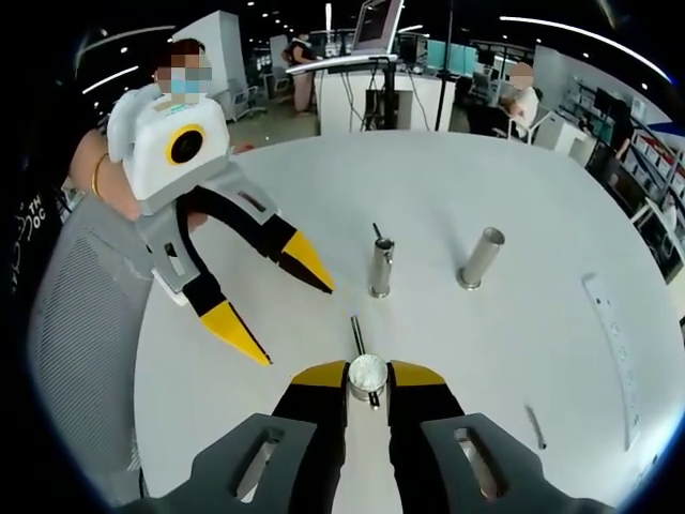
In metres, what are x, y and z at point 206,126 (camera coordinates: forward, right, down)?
(0.092, -0.086, -0.078)

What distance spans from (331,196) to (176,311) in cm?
23.7

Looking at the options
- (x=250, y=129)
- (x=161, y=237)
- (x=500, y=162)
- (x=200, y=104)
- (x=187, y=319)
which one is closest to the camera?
(x=200, y=104)

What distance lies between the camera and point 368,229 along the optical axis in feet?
0.813

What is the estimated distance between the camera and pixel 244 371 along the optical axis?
0.512ft

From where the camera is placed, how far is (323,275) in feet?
0.523

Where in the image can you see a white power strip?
(607,310)

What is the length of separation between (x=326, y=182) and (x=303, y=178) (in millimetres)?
41

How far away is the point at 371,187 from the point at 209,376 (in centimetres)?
29.0

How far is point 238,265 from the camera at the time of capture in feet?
0.729

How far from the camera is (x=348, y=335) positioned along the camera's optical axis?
6.95 inches

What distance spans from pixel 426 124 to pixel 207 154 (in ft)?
6.841

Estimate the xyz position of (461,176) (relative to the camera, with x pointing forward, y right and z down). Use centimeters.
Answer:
(32.2, 17.1, -13.9)

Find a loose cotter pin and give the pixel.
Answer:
(535, 426)

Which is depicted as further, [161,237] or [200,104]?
[161,237]

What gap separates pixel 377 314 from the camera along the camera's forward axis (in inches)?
7.39

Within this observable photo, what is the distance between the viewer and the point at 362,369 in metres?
0.110

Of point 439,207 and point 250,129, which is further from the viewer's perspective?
point 250,129

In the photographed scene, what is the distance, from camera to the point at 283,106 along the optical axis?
350.4 centimetres
